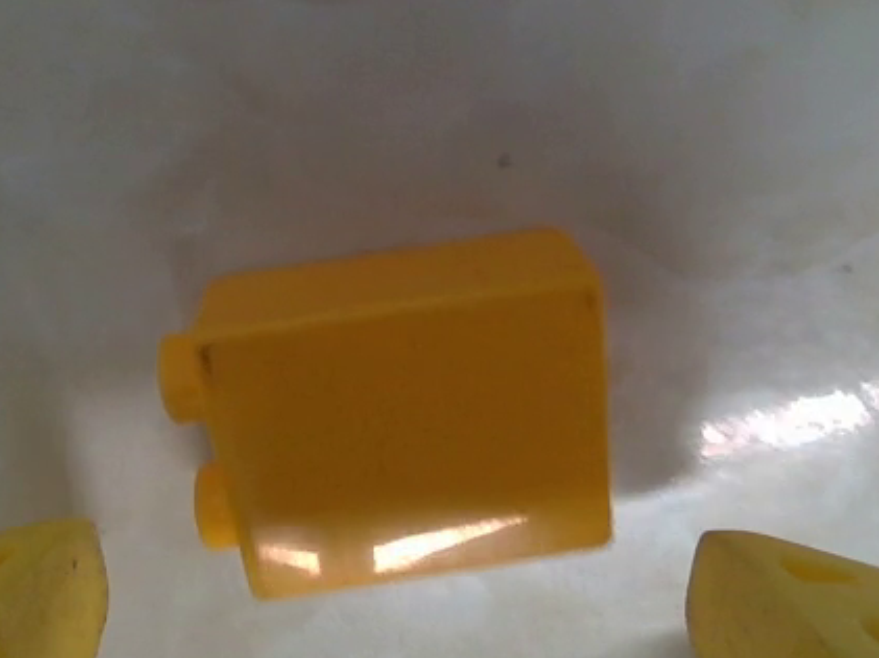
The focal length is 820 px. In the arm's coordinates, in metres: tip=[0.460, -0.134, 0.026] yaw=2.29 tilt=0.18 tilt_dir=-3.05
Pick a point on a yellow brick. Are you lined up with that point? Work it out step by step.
Yellow brick: at (399, 404)
Where the gripper would land: (400, 565)
Error right in the picture ≈ -0.001 m
Error up in the picture ≈ 0.026 m
Picture right, in the arm's axes = (cos(yaw), sin(yaw)) = (cos(2.29), sin(2.29)) = (-0.659, 0.752)
Picture up, in the arm's axes = (-sin(yaw), cos(yaw)) = (-0.752, -0.659)
Move = error right × picture right + error up × picture up = -0.001 × (-0.659, 0.752) + 0.026 × (-0.752, -0.659) = (-0.019, -0.018) m
Target = tip + move = (0.460, -0.134) + (-0.019, -0.018) = (0.441, -0.152) m
Length of the move = √((-0.019)² + (-0.018)²) = 0.026 m
Lined up (within 0.02 m)? 0.026 ≥ 0.02, so no
